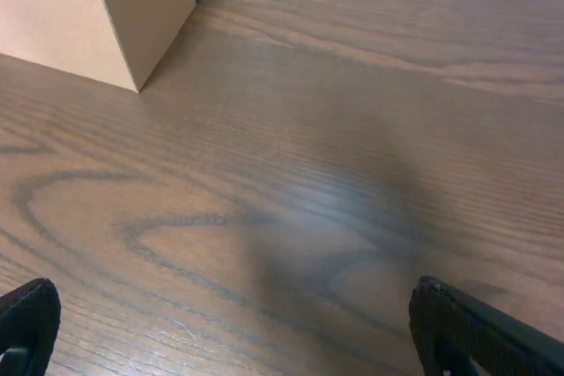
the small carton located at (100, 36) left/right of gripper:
Left.
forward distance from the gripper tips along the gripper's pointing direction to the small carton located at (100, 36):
22.8 centimeters.
